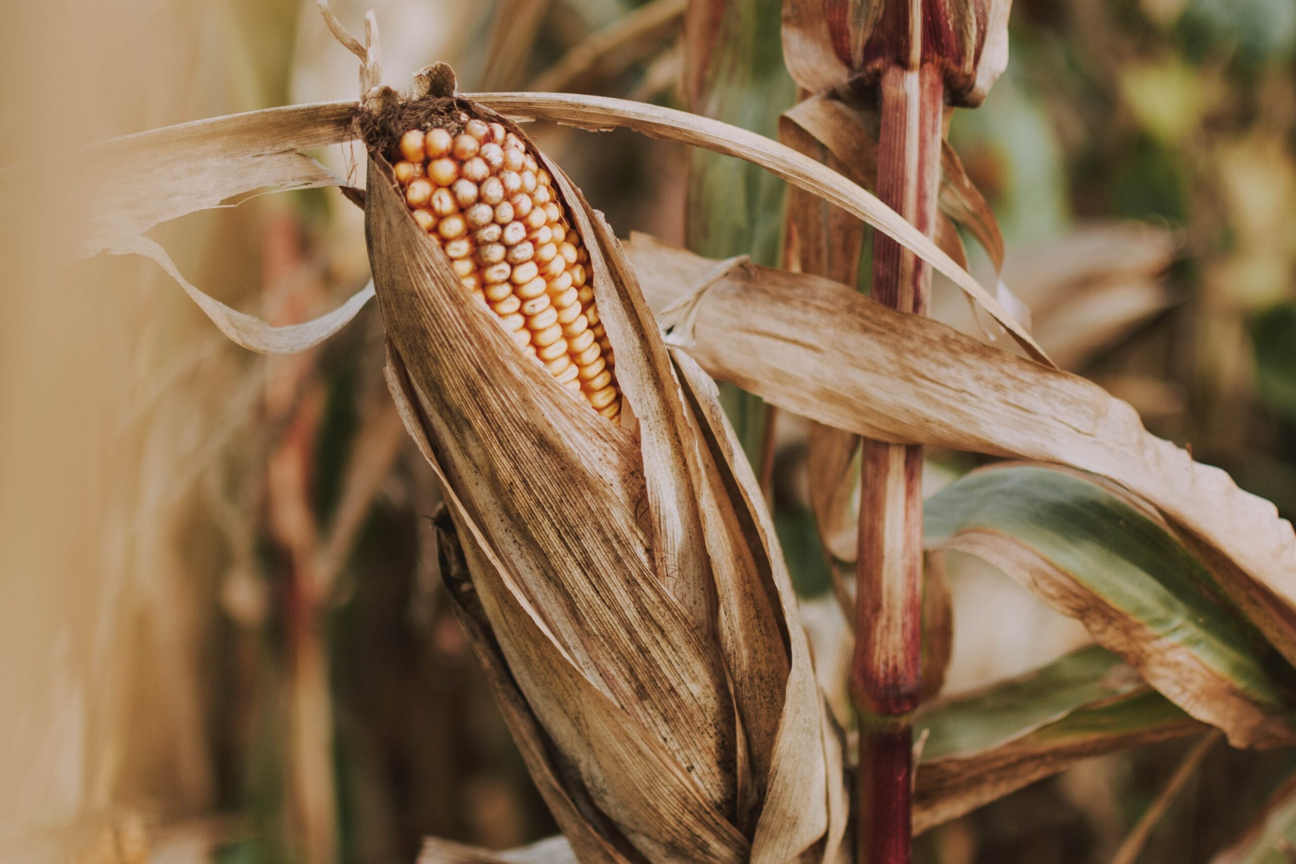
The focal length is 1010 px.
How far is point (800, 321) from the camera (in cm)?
25.9
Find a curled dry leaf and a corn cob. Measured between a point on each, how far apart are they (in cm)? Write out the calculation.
Curled dry leaf: pixel (761, 156), depth ~ 23.4 cm
Corn cob: pixel (512, 245), depth ~ 20.9 cm
Difference in the image plane ~ 6.0 cm
Depth difference = 23.4 - 20.9 = 2.5 cm
Straight-line distance = sqrt(difference in the image plane**2 + depth difference**2) = sqrt(6.0**2 + 2.5**2) = 6.5 cm
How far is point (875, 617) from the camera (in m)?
0.257
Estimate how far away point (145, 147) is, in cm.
21.5
